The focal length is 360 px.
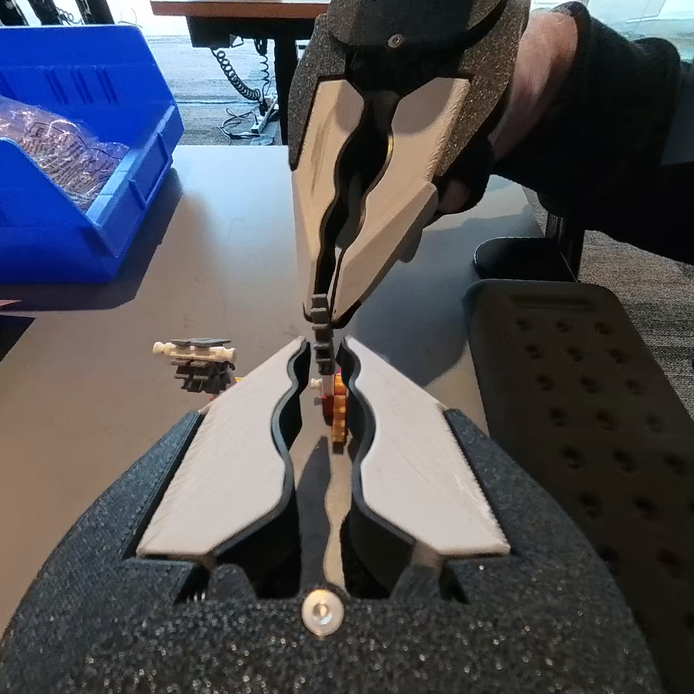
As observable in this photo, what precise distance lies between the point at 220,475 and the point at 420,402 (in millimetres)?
54

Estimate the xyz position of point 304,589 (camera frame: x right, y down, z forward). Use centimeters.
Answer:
(-1.9, 10.7, 14.9)

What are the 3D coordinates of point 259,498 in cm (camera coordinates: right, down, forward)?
(-1.8, 3.0, 6.9)

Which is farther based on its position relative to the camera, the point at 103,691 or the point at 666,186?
the point at 666,186

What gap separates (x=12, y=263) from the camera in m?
0.250

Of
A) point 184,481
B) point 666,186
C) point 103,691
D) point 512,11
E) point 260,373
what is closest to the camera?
point 103,691

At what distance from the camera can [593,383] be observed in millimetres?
200

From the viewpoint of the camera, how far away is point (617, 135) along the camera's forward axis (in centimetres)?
23.5

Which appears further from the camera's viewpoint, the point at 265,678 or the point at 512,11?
the point at 512,11

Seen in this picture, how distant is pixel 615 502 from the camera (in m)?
0.159

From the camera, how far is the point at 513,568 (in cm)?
5.9

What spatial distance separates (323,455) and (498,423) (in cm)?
9.4

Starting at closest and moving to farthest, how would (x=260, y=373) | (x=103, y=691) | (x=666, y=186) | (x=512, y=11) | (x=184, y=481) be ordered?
(x=103, y=691), (x=184, y=481), (x=260, y=373), (x=512, y=11), (x=666, y=186)

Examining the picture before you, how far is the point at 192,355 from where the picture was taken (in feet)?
0.469

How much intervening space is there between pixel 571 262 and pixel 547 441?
8.38 inches

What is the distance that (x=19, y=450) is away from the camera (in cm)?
18.4

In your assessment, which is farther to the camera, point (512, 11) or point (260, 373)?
point (512, 11)

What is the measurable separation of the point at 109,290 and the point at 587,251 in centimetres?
173.7

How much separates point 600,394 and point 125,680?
0.223 metres

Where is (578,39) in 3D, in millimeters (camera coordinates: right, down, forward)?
(119, -157, 211)

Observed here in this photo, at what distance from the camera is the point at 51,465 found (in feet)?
0.589

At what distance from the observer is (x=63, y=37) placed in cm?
31.9

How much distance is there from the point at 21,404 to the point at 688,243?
454 millimetres
